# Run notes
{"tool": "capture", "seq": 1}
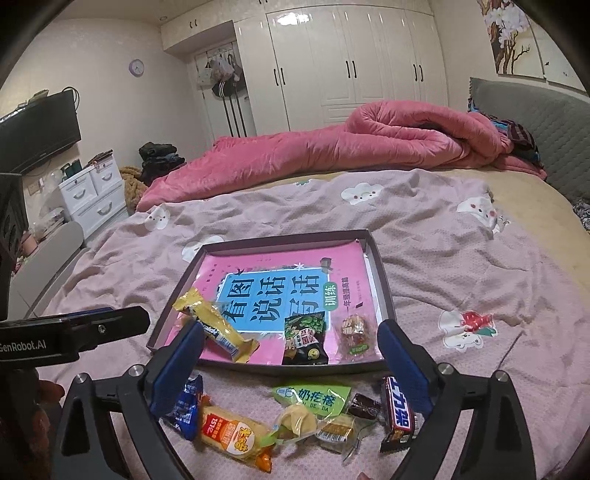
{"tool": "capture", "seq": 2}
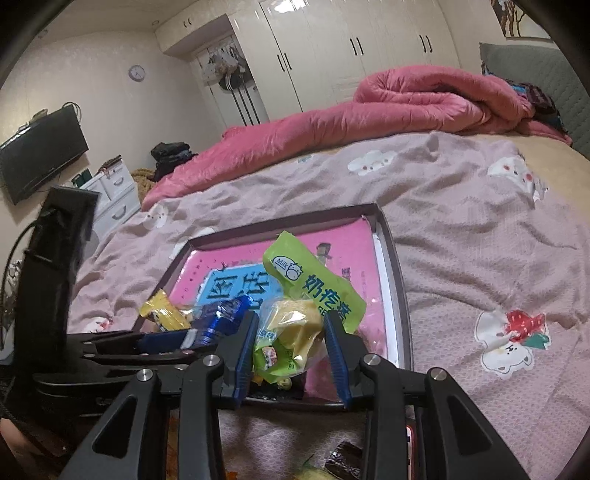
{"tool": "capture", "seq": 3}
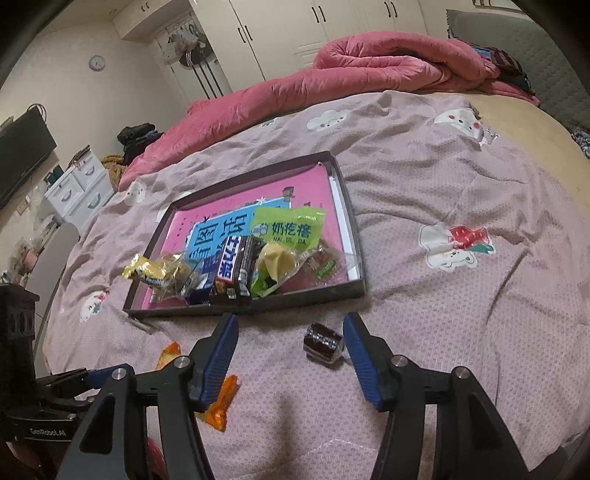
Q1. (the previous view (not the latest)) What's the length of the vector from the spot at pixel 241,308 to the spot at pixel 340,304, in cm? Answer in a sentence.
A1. I get 7.5 cm.

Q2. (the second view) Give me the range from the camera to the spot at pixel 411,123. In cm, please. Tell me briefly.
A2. Approximately 51.1 cm.

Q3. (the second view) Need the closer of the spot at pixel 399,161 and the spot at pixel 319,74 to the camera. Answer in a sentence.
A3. The spot at pixel 399,161 is in front.

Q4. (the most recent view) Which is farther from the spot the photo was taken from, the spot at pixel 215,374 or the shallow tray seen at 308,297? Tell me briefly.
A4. Farther: the shallow tray seen at 308,297

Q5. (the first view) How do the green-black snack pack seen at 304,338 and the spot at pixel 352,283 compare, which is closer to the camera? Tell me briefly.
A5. The green-black snack pack seen at 304,338, it seems.

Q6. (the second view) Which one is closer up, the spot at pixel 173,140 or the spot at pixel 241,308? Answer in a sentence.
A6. It's the spot at pixel 241,308.

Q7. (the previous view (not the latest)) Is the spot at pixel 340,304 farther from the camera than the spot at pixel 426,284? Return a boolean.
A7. false

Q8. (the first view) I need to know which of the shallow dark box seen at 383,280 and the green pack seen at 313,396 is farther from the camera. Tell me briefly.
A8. Looks like the shallow dark box.

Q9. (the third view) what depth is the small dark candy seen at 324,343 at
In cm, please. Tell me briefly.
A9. About 16.2 cm.

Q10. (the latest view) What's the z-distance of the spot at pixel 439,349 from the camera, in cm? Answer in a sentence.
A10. The camera is 13.2 cm from the spot at pixel 439,349.

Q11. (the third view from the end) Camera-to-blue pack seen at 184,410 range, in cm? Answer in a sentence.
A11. The blue pack seen at 184,410 sits about 16.6 cm away.

